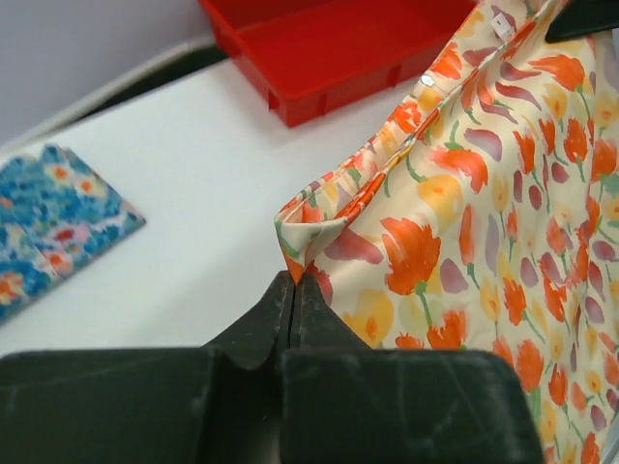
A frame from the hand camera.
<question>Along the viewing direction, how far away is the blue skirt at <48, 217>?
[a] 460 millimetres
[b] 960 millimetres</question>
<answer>[a]</answer>
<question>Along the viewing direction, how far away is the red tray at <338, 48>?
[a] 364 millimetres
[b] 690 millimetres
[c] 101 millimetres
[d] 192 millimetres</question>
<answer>[b]</answer>
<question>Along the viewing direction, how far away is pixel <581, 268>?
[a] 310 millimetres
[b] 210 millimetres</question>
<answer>[a]</answer>
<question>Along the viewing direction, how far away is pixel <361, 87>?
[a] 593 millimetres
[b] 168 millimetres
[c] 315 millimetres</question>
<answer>[a]</answer>
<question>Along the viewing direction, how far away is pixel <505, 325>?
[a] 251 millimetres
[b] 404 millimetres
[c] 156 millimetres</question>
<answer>[a]</answer>
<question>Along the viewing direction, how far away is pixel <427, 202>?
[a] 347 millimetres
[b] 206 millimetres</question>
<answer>[b]</answer>
